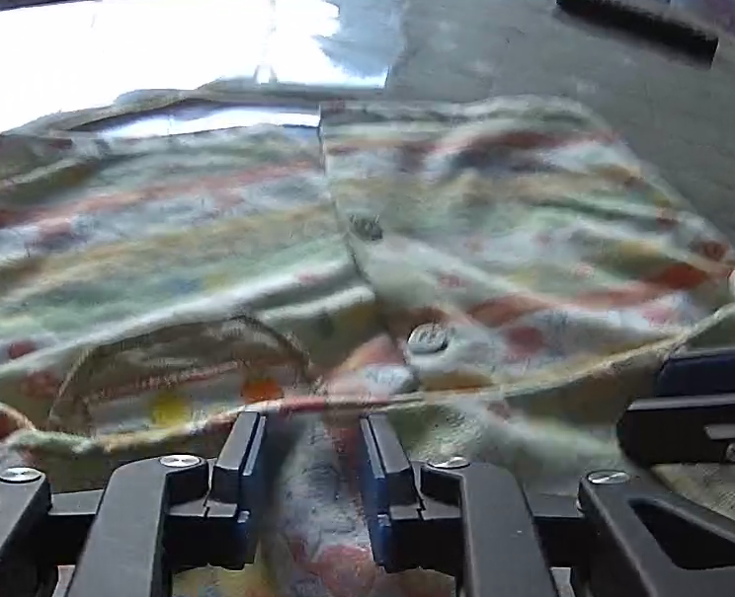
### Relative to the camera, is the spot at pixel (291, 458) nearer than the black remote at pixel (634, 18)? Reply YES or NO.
YES

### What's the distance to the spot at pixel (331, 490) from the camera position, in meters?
0.174 m

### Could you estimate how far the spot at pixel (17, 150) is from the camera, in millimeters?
298 mm

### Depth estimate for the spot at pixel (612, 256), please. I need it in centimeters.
30.4 cm

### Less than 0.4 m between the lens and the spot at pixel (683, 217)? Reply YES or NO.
YES

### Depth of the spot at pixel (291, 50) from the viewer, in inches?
17.8 in

